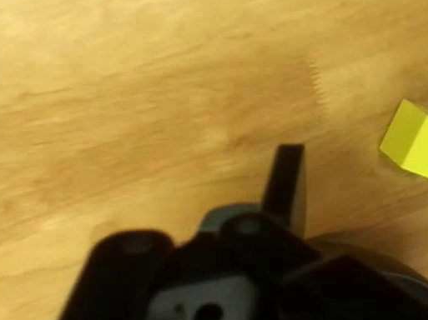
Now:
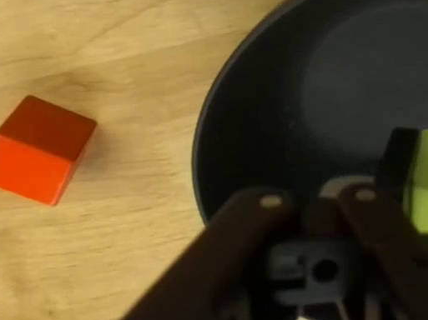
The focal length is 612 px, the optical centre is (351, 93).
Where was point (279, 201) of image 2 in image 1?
on the gripper
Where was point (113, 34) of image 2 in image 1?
out of view
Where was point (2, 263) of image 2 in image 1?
out of view
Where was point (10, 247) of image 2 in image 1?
out of view
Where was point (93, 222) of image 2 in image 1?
out of view
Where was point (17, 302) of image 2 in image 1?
out of view
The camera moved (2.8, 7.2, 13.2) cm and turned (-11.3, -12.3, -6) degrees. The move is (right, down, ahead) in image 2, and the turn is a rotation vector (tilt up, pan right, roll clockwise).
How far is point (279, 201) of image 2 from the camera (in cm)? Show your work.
In image 1: it moves with the camera, so can't triangulate
Estimated depth ≈ 12.0 cm
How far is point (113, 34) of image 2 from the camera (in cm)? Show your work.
In image 1: out of view, so can't triangulate
Estimated depth ≈ 26.7 cm
